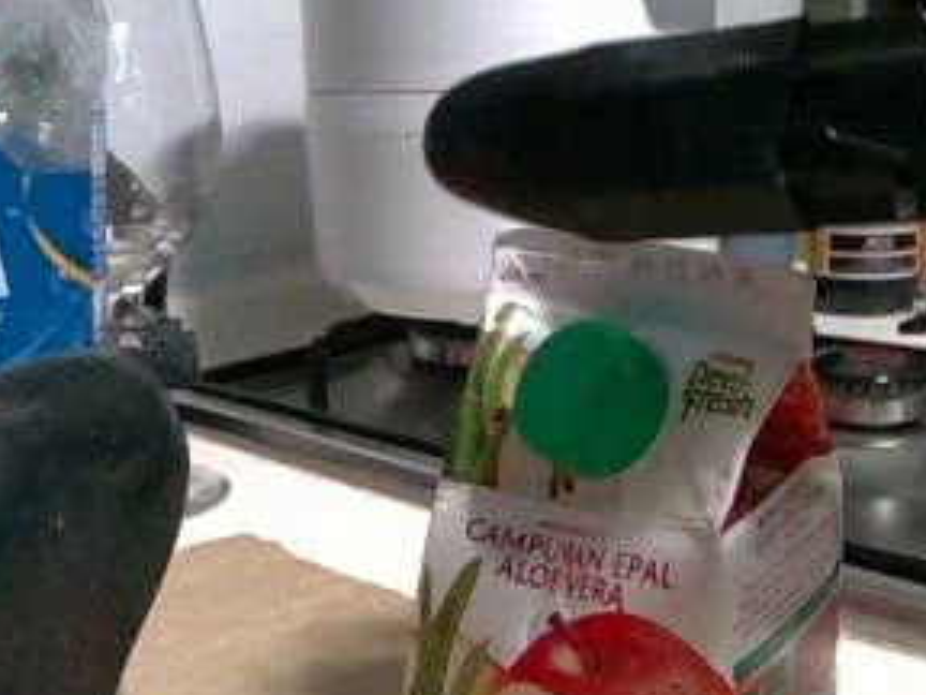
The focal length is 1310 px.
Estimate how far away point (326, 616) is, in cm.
35.0
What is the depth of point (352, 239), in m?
0.502
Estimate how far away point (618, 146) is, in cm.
21.5
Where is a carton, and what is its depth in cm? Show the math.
Location: (622, 606)
Edge pixels: (427, 544), (831, 600)
Size in pixels = sqrt((831 - 427)**2 + (600 - 544)**2) = 408 px
True size ~ 7.6 cm
Distance from the camera = focal length * true size / size in pixels = 1310 * 7.6 / 408 = 24.4 cm
